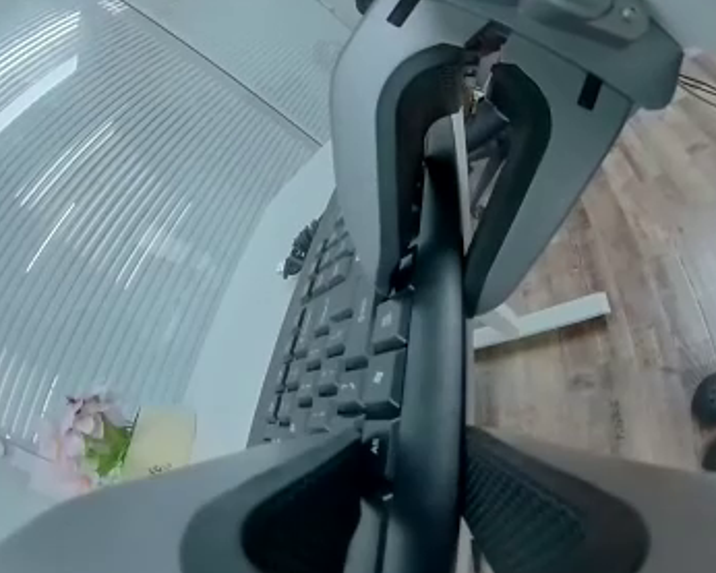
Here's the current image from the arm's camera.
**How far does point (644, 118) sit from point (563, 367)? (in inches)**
About 38.3 inches.

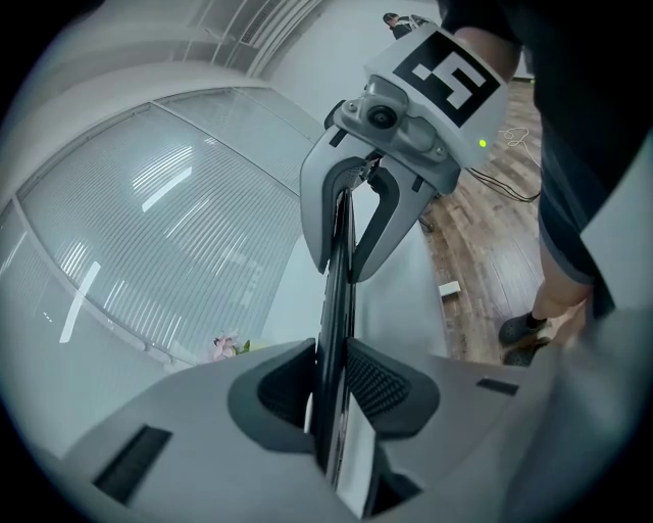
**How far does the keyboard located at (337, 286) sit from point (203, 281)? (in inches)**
About 23.6 inches.

